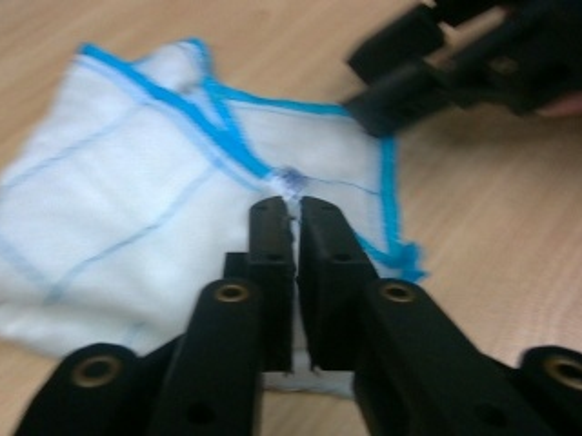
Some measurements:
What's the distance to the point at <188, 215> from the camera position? From where the picture was taken, the point at <188, 215> is about 5.8 inches away.
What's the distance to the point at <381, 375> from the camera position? From where the picture was taken, the point at <381, 375> is about 2.7 inches away.
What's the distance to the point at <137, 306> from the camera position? From where the picture was taken, the point at <137, 306> is about 4.9 inches away.
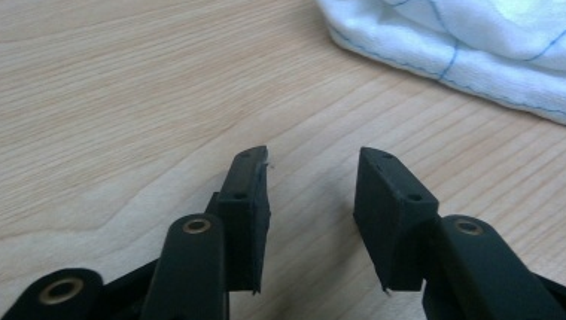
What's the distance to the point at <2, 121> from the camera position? From where the picture was taken, the point at <2, 121> is about 4.9 inches away.
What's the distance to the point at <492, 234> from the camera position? From where the picture was taken, the point at <492, 234> is about 2.6 inches away.
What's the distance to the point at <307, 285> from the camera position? From where the picture was taken, the point at <307, 285> is about 3.9 inches away.
